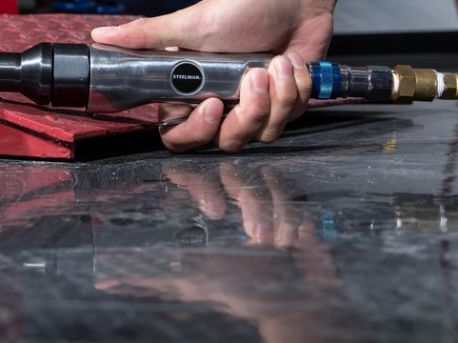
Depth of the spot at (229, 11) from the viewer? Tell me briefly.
About 58.4 centimetres.

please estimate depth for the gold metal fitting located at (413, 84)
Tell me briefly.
57.6 centimetres, roughly.

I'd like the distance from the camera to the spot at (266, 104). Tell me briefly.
Depth: 55.2 centimetres.

